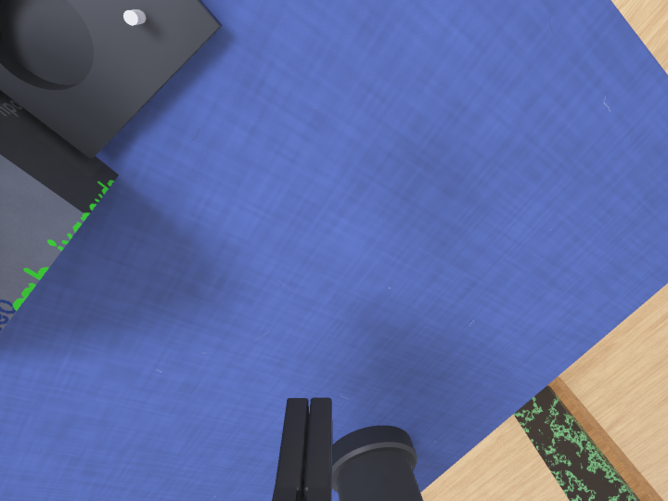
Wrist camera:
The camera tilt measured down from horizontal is 56°.
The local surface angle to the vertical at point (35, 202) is 0°.
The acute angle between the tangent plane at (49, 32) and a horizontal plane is 0°.
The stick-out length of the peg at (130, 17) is 0.014 m.
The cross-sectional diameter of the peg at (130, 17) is 0.005 m.
